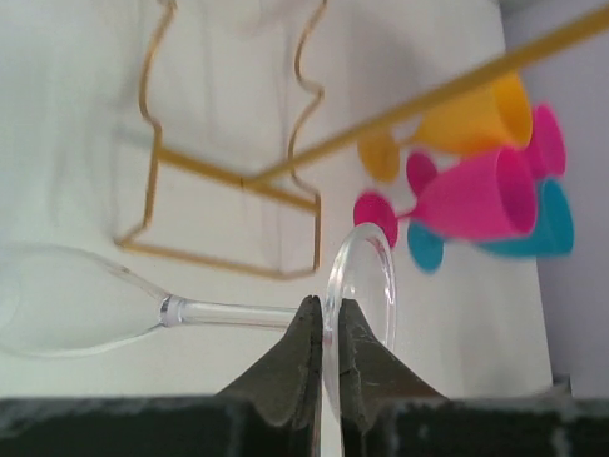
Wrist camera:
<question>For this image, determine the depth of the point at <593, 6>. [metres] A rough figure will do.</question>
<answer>About 0.83 metres.</answer>
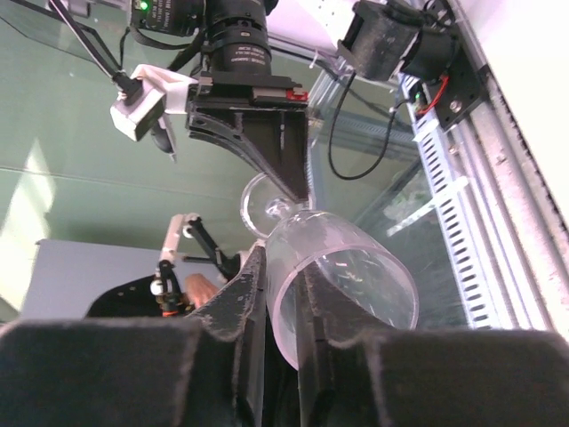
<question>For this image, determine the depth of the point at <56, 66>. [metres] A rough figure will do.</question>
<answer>About 0.96 metres.</answer>
